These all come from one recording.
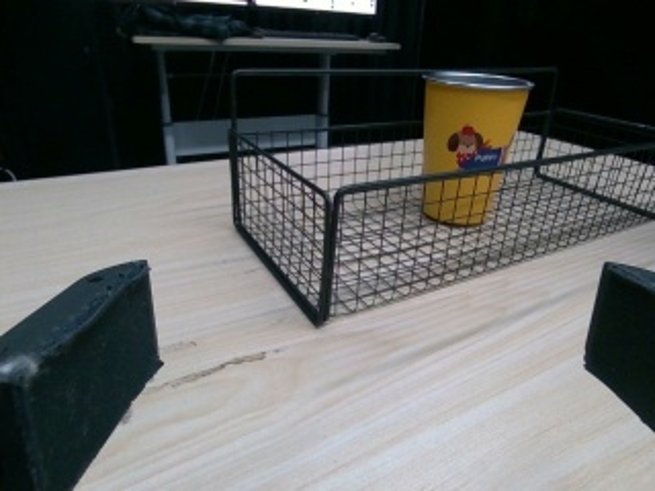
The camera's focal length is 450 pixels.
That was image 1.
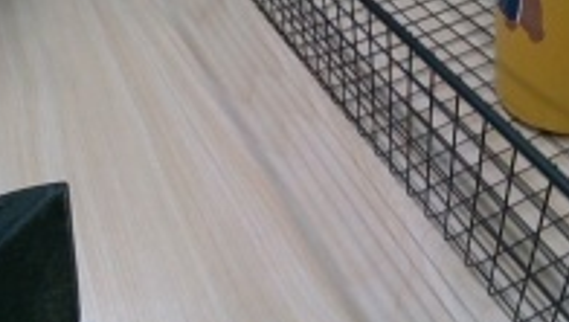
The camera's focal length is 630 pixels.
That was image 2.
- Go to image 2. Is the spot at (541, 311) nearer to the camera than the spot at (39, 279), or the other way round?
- the spot at (39, 279)
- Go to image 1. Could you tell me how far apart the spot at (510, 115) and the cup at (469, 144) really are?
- 35 mm
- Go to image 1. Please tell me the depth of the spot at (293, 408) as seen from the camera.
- 195 mm
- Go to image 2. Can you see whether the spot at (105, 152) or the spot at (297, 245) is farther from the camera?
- the spot at (105, 152)
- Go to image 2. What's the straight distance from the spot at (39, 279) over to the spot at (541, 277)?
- 183 mm
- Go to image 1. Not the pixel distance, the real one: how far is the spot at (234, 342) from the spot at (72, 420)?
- 173 mm
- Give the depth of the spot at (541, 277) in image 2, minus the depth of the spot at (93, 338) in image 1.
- 150 mm
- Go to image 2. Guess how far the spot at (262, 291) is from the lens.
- 228 mm
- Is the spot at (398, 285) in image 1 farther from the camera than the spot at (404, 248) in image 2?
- yep
